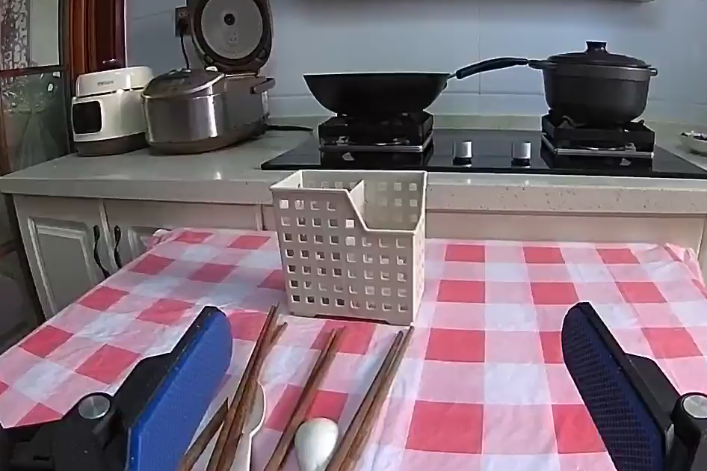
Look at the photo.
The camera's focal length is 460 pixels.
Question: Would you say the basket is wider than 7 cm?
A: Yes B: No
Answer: A: Yes

